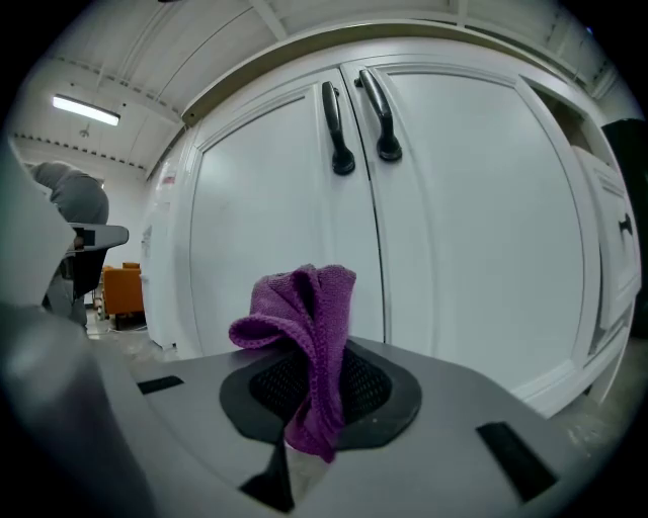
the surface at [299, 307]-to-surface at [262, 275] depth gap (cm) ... 4.6
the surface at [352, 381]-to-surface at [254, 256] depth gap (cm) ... 6.2
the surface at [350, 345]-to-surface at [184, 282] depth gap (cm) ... 9.0
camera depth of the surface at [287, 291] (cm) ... 9.1
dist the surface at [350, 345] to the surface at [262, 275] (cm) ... 9.6
